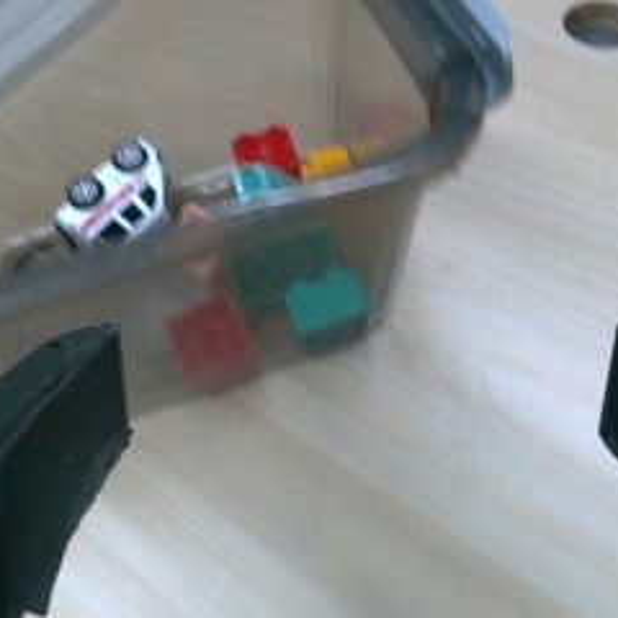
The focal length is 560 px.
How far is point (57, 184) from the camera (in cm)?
32.7
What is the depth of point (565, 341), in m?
0.254
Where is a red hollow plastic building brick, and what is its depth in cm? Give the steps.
Position in the image: (209, 333)
Opposite edges: (177, 360), (245, 329)
Size in the image = sqrt((245 - 177)**2 + (360 - 329)**2) = 75 px
True size ~ 2.8 cm
Distance = focal length * true size / size in the image = 560 * 2.8 / 75 = 20.9 cm
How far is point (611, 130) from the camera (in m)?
0.314
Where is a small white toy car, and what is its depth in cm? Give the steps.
Position in the image: (114, 209)
Opposite edges: (55, 219), (165, 175)
Size in the image = sqrt((165 - 55)**2 + (219 - 175)**2) = 118 px
True size ~ 5.4 cm
Distance = focal length * true size / size in the image = 560 * 5.4 / 118 = 25.6 cm
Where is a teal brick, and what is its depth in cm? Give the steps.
Position in the image: (325, 302)
Opposite edges: (295, 323), (365, 296)
Size in the image = sqrt((365 - 295)**2 + (323 - 296)**2) = 75 px
True size ~ 3.0 cm
Distance = focal length * true size / size in the image = 560 * 3.0 / 75 = 22.4 cm
